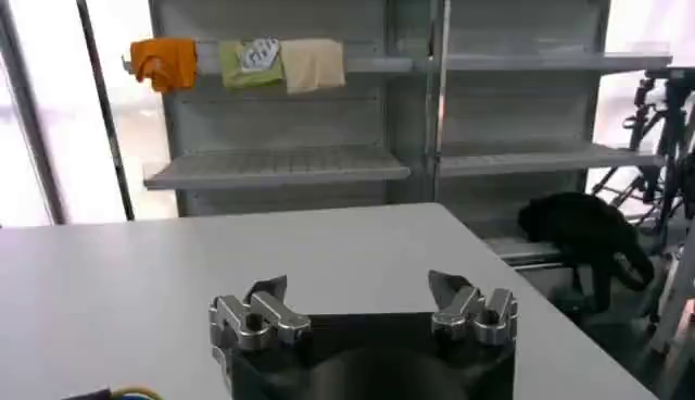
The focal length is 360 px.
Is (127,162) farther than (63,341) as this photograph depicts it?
Yes

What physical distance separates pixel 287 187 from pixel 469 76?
0.941m

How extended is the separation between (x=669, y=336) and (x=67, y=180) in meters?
2.634

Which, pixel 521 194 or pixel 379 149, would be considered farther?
pixel 521 194

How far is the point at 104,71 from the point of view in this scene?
1585mm

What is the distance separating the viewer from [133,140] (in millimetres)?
1696

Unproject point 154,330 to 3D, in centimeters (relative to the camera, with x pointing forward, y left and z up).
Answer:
(38.4, 21.2, -13.3)

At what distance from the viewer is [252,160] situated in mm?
1394

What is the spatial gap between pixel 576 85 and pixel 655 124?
0.412m

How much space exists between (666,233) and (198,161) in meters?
1.898

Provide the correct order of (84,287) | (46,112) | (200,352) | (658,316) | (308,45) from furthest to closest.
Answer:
(46,112)
(658,316)
(308,45)
(84,287)
(200,352)

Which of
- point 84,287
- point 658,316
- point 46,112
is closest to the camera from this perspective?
point 84,287

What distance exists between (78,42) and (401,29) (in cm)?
140.0

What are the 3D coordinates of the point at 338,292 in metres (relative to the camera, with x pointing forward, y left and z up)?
(0.451, 0.017, -0.107)

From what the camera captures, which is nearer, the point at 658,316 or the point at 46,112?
the point at 658,316

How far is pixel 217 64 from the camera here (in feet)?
3.665

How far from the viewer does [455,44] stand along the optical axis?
5.062ft

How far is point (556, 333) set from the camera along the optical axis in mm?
371

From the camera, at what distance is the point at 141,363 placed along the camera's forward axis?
0.340 meters

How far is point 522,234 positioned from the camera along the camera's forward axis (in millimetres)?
1592

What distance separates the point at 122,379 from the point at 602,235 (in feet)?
4.662

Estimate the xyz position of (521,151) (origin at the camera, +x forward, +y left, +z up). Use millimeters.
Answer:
(1518, -721, 234)

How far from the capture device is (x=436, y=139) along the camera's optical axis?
3.782 ft
